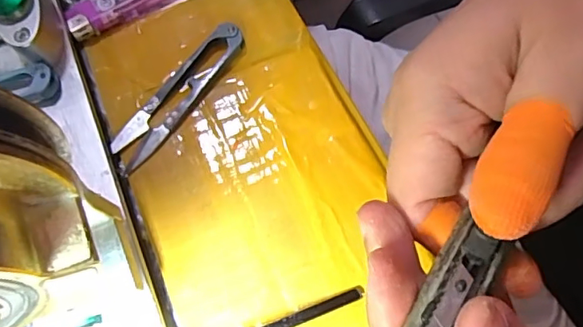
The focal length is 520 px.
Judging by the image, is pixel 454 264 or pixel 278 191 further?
pixel 278 191

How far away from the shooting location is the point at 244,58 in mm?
295

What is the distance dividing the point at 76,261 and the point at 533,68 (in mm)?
143

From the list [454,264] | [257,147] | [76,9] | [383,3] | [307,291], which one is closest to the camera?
[454,264]

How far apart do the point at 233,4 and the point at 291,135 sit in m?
0.10

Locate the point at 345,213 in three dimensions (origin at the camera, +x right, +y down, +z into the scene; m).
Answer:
(0.027, 0.025, 0.259)

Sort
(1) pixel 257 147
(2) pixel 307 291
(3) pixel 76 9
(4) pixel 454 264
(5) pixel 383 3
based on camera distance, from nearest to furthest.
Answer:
(4) pixel 454 264, (2) pixel 307 291, (1) pixel 257 147, (3) pixel 76 9, (5) pixel 383 3

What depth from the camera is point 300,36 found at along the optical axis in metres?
0.30

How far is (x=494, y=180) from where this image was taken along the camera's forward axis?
15.6cm

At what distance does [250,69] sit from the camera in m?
0.29

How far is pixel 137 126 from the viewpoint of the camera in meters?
0.28

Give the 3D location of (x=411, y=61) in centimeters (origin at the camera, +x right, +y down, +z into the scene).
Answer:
(4.1, -3.5, 17.7)

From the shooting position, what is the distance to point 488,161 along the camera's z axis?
0.524 feet

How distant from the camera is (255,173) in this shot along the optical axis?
0.27 meters

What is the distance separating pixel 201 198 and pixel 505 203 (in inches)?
6.27

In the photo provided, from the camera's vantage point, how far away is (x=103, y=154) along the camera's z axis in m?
0.27

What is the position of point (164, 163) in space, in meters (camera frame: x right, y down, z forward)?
(-0.069, 0.000, 0.278)

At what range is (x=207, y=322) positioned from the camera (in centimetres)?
24.6

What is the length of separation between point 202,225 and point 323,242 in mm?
61

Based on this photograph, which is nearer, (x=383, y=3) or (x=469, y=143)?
(x=469, y=143)

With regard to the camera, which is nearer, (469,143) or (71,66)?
(469,143)

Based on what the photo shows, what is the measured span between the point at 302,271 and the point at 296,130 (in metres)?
0.07

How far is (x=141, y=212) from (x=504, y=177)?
18.4cm
